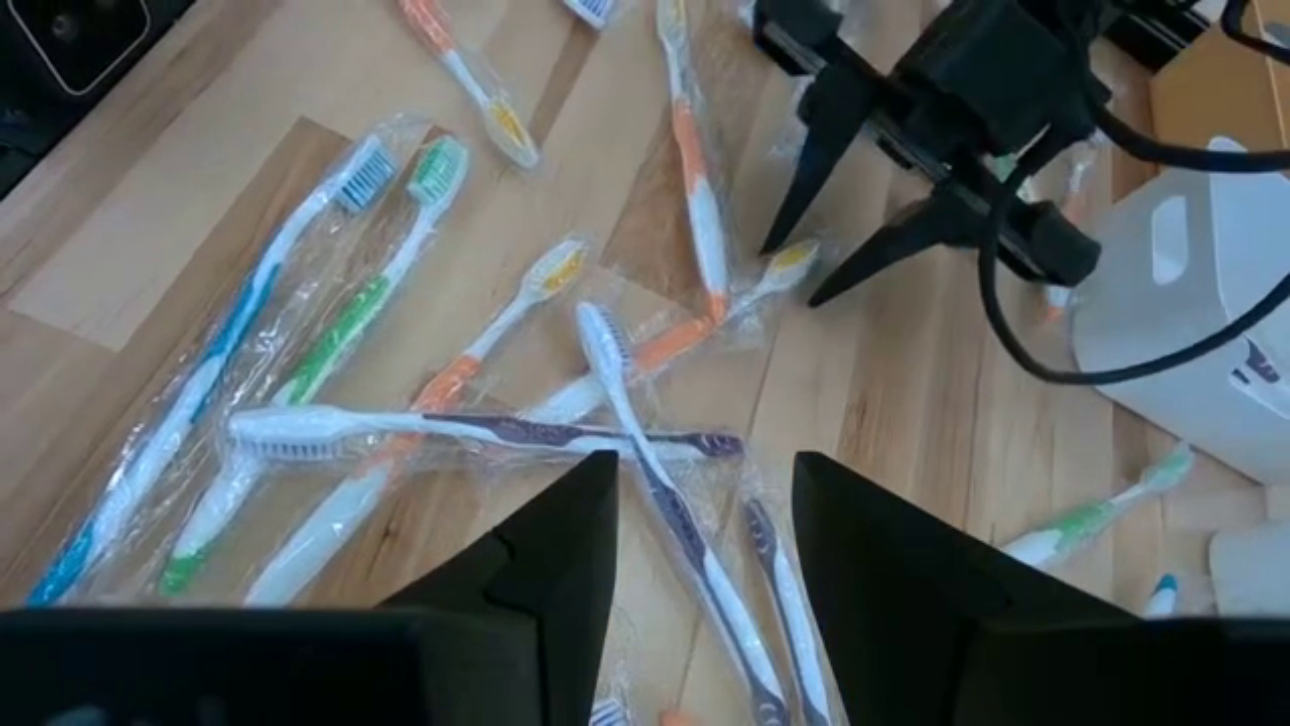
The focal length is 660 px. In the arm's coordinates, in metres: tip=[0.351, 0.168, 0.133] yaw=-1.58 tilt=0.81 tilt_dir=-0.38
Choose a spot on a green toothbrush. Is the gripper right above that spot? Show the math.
Green toothbrush: pixel (440, 170)
Going straight down, the gripper lands at: (533, 555)
Offset right in the image ≈ -0.050 m
Offset up in the image ≈ 0.143 m
Image right, in the arm's axes = (cos(yaw), sin(yaw)) = (cos(-1.58), sin(-1.58)) = (-0.009, -1.000)
Image up, in the arm's axes = (-sin(yaw), cos(yaw)) = (1.000, -0.009)
Move = offset right × image right + offset up × image up = -0.050 × (-0.009, -1.000) + 0.143 × (1.000, -0.009) = (0.143, 0.049) m
Goal = tip + move = (0.351, 0.168) + (0.143, 0.049) = (0.494, 0.217) m
Length of the move = √(0.143² + 0.049²) = 0.151 m
Lined up (within 0.02 m)? 0.151 ≥ 0.02, so no
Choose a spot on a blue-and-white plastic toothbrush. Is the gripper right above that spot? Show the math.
Blue-and-white plastic toothbrush: pixel (355, 182)
Going straight down, the gripper lands at: (533, 555)
Offset right in the image ≈ -0.079 m
Offset up in the image ≈ 0.131 m
Image right, in the arm's axes = (cos(yaw), sin(yaw)) = (cos(-1.58), sin(-1.58)) = (-0.009, -1.000)
Image up, in the arm's axes = (-sin(yaw), cos(yaw)) = (1.000, -0.009)
Move = offset right × image right + offset up × image up = -0.079 × (-0.009, -1.000) + 0.131 × (1.000, -0.009) = (0.132, 0.078) m
Goal = tip + move = (0.351, 0.168) + (0.132, 0.078) = (0.483, 0.246) m
Length of the move = √(0.132² + 0.078²) = 0.153 m
Lined up (within 0.02 m)? 0.153 ≥ 0.02, so no
